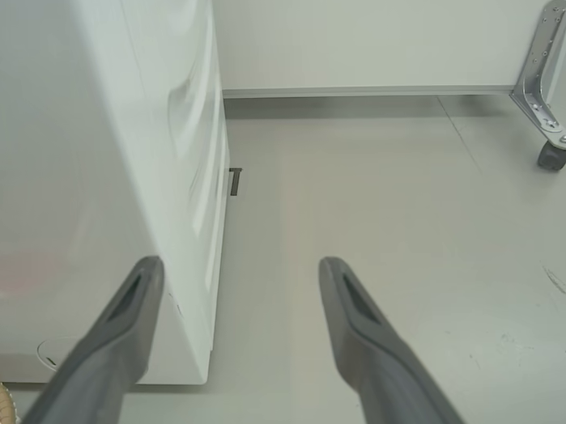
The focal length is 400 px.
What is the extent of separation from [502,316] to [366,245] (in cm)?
18.4

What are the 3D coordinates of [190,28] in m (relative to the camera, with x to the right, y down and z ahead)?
(-0.086, -0.171, 0.369)

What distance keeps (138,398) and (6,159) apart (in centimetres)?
31.8

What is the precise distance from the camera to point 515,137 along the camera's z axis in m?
0.805

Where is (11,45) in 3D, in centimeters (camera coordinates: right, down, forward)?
(-11.4, -7.1, 15.6)

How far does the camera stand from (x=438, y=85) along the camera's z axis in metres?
0.798

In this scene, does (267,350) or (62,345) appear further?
(267,350)

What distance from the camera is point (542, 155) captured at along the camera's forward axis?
731mm

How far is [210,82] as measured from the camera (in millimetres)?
484

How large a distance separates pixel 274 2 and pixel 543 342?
0.615 m

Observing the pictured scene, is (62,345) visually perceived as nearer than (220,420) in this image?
Yes

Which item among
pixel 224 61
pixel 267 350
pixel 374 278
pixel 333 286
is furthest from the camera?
pixel 224 61

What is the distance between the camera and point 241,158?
2.407ft

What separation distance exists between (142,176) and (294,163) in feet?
1.718

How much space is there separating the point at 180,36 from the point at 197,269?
204 millimetres

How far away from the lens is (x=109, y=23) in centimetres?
17.8

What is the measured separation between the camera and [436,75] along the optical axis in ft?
2.571

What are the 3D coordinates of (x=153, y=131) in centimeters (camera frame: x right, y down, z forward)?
(-8.0, -5.0, 24.2)

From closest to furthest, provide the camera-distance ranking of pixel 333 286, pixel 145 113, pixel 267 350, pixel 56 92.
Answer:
pixel 333 286 → pixel 56 92 → pixel 145 113 → pixel 267 350

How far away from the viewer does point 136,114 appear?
0.211m

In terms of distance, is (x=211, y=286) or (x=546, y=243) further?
(x=546, y=243)

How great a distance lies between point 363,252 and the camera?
0.585 meters
